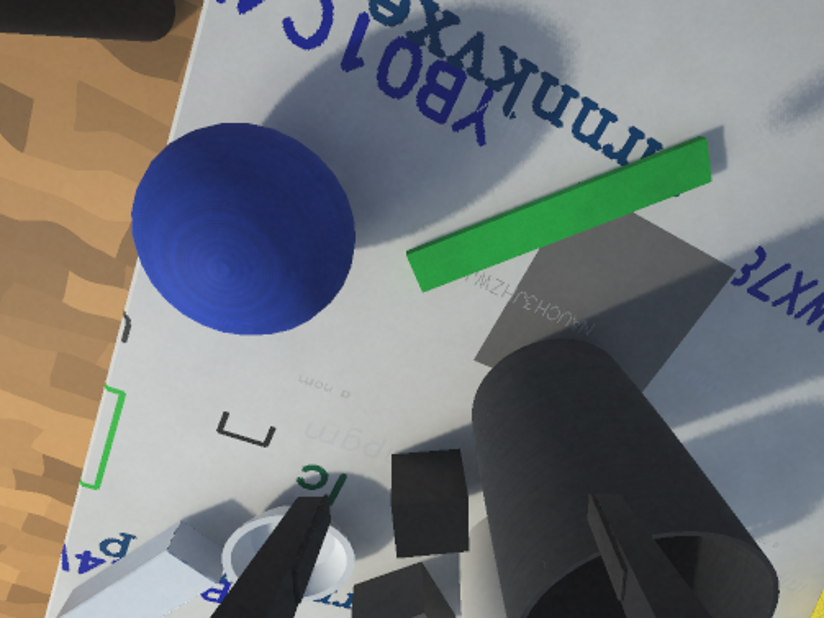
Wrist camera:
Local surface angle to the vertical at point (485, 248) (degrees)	90 deg
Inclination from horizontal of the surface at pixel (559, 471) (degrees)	90 deg
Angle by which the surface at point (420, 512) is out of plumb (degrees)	90 deg
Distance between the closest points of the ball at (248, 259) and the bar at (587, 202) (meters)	0.027 m
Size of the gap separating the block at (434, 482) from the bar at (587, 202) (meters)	0.088 m
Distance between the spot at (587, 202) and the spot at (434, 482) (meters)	0.141 m
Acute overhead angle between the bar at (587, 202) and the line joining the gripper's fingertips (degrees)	20 deg
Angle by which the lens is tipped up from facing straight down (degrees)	24 deg
